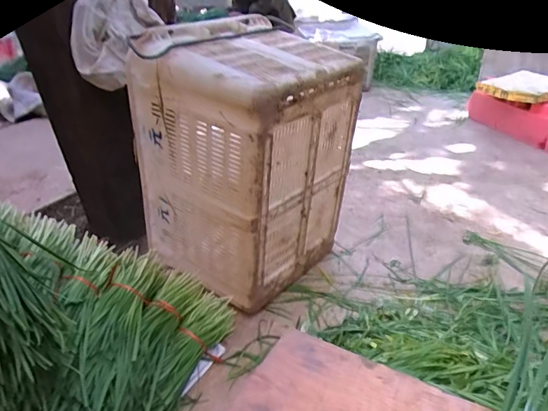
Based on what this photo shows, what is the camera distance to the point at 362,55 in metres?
2.281

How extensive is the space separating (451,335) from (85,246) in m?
0.786

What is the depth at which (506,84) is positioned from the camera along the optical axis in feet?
5.669

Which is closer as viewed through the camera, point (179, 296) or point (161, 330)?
point (161, 330)

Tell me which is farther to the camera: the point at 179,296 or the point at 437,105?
the point at 437,105

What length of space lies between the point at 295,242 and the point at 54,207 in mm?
1016

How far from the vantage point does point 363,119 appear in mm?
2058

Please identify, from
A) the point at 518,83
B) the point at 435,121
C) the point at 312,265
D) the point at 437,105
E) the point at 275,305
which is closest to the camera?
the point at 275,305

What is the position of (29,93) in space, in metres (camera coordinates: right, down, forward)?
(-1.394, -0.639, 2.399)

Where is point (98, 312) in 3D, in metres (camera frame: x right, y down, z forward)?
(-0.351, 0.215, 0.845)

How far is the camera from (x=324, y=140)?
94.5 centimetres

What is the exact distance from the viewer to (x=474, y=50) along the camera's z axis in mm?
2373

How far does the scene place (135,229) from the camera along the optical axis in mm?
1397

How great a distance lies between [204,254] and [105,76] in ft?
1.749

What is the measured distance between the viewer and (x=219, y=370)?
3.028ft

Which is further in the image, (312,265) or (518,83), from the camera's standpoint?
(518,83)

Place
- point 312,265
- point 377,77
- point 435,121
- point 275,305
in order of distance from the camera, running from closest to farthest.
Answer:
1. point 275,305
2. point 312,265
3. point 435,121
4. point 377,77

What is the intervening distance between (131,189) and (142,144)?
388mm

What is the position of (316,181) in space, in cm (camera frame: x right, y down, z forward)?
(10.0, -5.7, 99.4)

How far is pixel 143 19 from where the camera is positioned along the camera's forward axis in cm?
107.6

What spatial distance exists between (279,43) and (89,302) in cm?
68.8

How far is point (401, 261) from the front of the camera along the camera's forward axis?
3.882 ft

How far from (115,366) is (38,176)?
3.826ft
